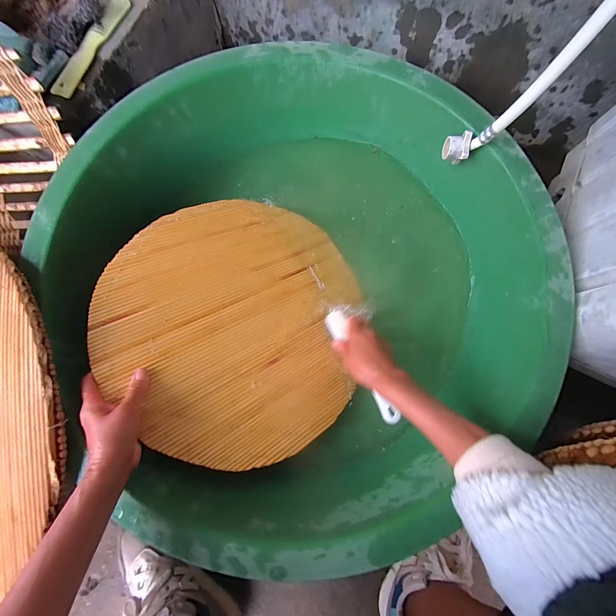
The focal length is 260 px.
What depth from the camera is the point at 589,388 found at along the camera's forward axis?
0.507 m

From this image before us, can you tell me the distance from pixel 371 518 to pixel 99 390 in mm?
373

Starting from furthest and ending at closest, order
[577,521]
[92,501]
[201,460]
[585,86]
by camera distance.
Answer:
[585,86], [201,460], [92,501], [577,521]

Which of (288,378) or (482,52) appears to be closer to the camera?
(288,378)

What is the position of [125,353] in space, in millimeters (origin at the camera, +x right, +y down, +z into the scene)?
(-250, 63, 356)

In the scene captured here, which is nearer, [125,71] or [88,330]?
[88,330]

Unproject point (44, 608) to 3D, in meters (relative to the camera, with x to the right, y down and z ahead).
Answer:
(-0.212, 0.242, 0.209)

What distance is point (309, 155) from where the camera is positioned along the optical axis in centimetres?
55.0

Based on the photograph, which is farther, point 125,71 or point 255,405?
point 125,71

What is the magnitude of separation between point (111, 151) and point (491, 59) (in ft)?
2.283

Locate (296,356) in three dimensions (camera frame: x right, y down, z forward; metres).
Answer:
(-0.019, 0.082, 0.442)

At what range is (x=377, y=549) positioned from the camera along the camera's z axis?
292 mm

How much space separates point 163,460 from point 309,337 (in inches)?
11.10

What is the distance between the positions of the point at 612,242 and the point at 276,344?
0.483 m

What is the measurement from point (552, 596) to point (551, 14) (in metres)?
0.736

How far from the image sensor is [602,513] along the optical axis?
172 millimetres

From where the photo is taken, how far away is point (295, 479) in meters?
0.404

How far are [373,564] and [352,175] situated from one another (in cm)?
60.2

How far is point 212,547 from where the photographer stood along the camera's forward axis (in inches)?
11.74

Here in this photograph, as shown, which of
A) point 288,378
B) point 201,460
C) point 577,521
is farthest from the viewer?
point 288,378

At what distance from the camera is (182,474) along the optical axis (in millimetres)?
362

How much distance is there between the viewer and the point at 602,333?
32.3 cm

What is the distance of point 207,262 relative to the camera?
438mm
